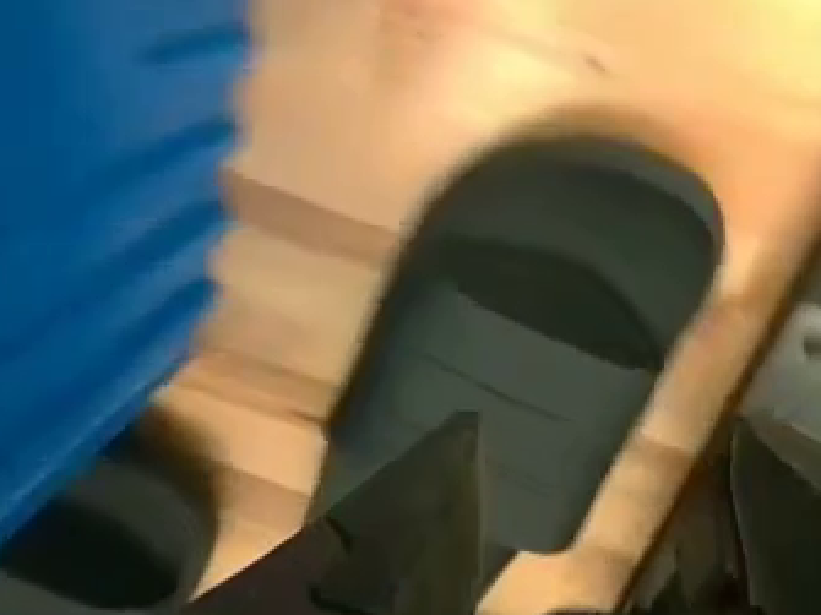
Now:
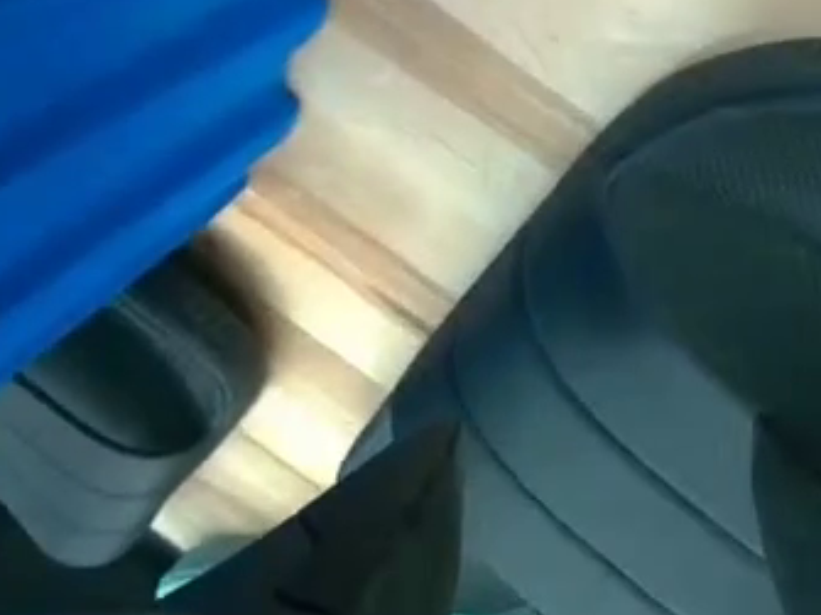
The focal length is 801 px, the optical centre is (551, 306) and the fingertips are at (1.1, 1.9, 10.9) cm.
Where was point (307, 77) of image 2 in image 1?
[223, 269]
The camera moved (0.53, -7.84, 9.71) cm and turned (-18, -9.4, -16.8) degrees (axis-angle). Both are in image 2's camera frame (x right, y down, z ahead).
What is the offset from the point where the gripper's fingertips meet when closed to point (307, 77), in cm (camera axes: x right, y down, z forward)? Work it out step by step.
Same point in image 1: (223, 269)
Lens distortion: small
Corrected for the turn = (223, 269) rotated by (18, 9.4, 16.8) degrees = (409, -64)
Disparity in y = -64 − 77 = -141 px
Pixels from centre = -64 − 306 = -370 px
Depth = (focal length × move down − pixels from centre × move ahead) ÷ disparity = (801 × (-7.84) − (-370) × 9.71) ÷ (-141) = (-6279.84 − (-3592.7)) ÷ (-141) = -2687.14 ÷ (-141) = 19.1 cm
Right of the camera = (x − centre x) × depth ÷ focal length = (307 − 551) × 19.1 ÷ 801 = -5.8 cm
Down from the camera = (y − centre y) × depth ÷ focal length = (77 − 306) × 19.1 ÷ 801 = -5.5 cm
From the fingertips = (right, down, depth) − fingertips = (-5.8, -5.5, 19.1) − (1.1, 1.9, 10.9) = (-6.9, -7.4, 8.2) cm
Between the fingers? no
